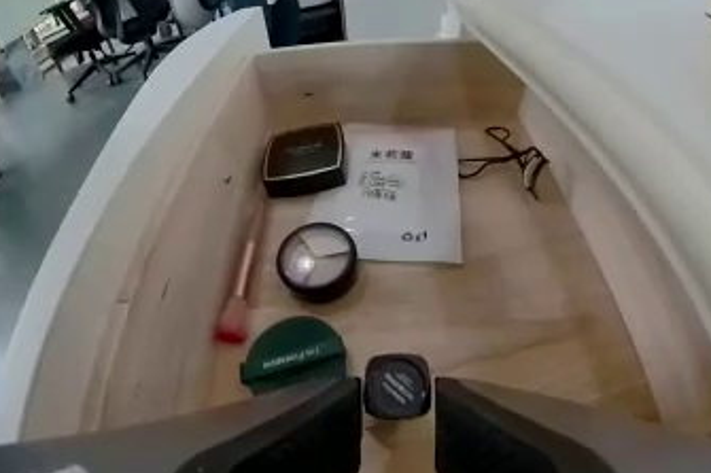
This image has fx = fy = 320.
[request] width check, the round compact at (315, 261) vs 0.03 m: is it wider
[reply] Yep
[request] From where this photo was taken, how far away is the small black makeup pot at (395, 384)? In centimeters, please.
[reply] Roughly 9.9 cm.
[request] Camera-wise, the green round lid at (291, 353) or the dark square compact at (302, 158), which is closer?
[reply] It's the green round lid.
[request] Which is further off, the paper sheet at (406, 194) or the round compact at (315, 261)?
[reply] The paper sheet is farther.
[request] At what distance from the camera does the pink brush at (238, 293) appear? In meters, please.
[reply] Somewhere near 0.183 m.
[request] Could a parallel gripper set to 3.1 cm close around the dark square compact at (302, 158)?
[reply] Nope
